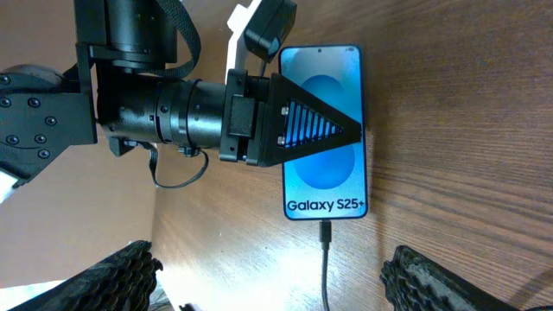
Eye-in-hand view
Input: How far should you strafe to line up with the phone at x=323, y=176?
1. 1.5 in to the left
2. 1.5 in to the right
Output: 2
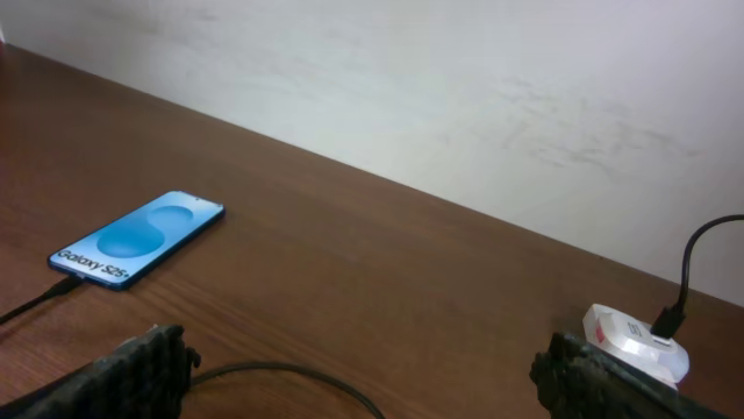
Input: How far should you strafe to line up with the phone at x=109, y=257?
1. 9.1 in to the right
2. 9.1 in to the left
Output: 2
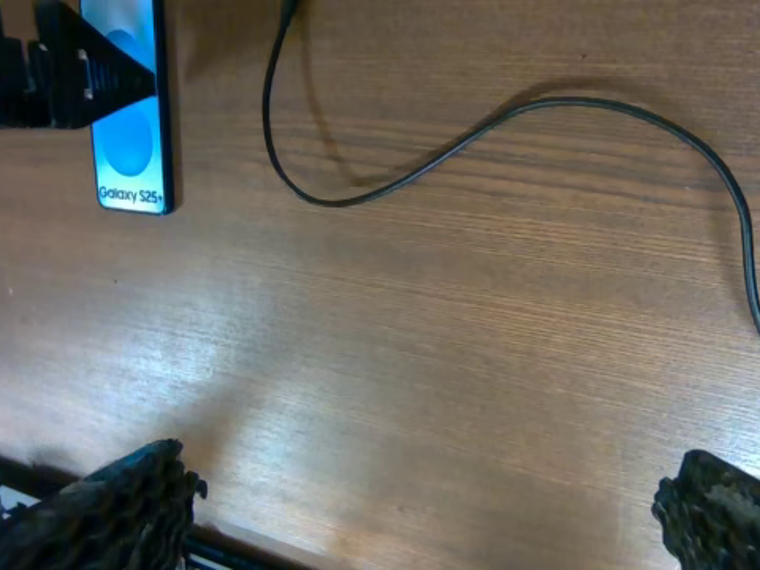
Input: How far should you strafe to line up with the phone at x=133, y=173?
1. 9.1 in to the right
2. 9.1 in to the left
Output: 2
